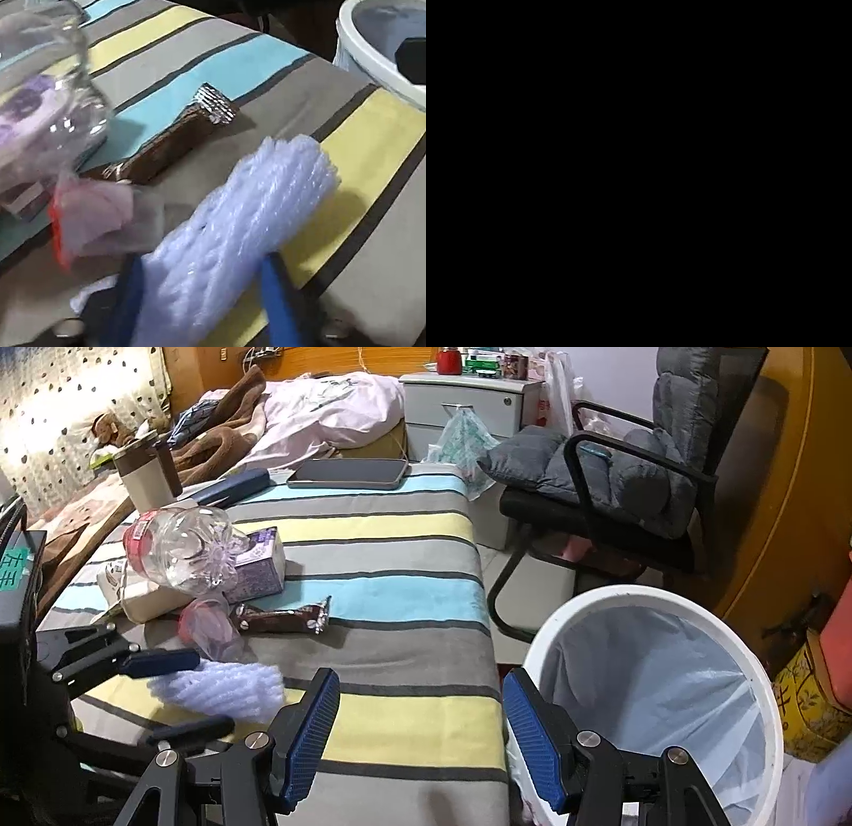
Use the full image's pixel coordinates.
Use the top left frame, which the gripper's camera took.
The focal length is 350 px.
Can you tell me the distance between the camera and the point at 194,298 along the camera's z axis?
0.338 feet

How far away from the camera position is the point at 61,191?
0.387 feet

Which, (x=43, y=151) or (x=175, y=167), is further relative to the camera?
(x=175, y=167)

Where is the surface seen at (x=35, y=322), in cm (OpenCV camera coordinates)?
(-7.4, 6.2, 12.3)

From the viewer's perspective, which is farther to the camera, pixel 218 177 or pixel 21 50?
pixel 218 177

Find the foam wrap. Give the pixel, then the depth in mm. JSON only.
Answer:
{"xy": [235, 230], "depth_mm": 115}

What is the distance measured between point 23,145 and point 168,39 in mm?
199

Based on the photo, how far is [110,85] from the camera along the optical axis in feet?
0.749

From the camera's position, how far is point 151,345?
99mm

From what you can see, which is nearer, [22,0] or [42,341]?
[42,341]

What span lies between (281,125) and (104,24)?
21.8 centimetres

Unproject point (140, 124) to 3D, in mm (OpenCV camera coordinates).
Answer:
(-42, -29, 198)

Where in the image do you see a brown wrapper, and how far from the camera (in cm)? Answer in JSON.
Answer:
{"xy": [165, 148], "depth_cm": 16.9}

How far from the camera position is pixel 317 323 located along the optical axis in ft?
0.259

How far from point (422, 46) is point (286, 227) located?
8.5 cm

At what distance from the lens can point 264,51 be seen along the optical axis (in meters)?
0.243

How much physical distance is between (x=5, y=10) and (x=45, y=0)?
14.3 centimetres

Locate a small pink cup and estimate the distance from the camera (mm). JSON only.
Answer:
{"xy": [97, 213], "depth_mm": 126}

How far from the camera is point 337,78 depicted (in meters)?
0.218

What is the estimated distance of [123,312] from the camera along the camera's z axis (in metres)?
0.087
